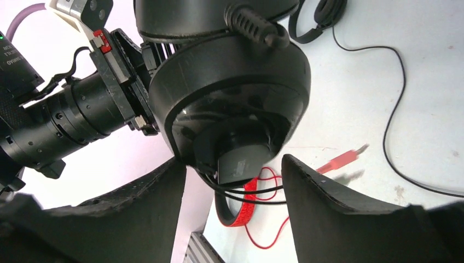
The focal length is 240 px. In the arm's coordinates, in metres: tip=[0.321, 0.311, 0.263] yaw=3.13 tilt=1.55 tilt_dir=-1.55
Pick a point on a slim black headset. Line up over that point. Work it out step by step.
Slim black headset: pixel (329, 11)
Going straight down, the gripper lands at: (434, 220)
Offset right in the image ≈ 0.020 m (measured in the arm's xy plane; from this camera angle, the point appears left of the landing spot)
Offset up in the image ≈ 0.375 m
Image right, in the arm's axes = (cos(yaw), sin(yaw)) = (cos(3.13), sin(3.13)) = (-1.000, 0.012)
Image up, in the arm's axes = (-sin(yaw), cos(yaw)) = (-0.012, -1.000)
Move = offset right × image right + offset up × image up = 0.020 × (-1.000, 0.012) + 0.375 × (-0.012, -1.000) = (-0.025, -0.375) m
Goal = tip + move = (0.321, 0.311) + (-0.025, -0.375) = (0.296, -0.064) m
Length of the move = √((-0.025)² + (-0.375)²) = 0.376 m
Lined up before the move (within 0.02 m)? 0.376 ≥ 0.02, so no
